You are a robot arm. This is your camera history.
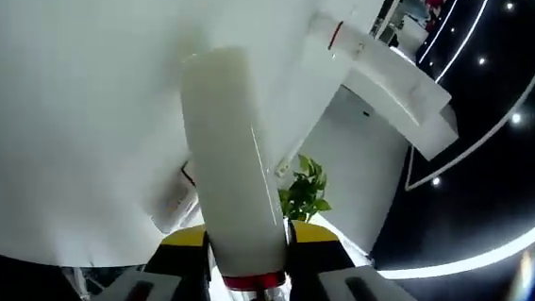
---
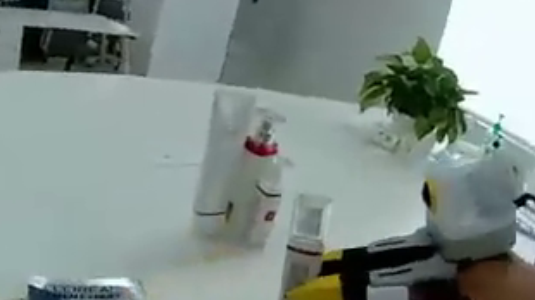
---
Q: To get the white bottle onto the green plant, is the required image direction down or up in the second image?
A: Up
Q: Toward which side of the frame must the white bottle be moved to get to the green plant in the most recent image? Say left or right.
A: Right
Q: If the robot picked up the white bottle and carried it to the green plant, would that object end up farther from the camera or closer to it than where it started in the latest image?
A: Farther
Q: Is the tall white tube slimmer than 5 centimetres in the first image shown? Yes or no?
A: Yes
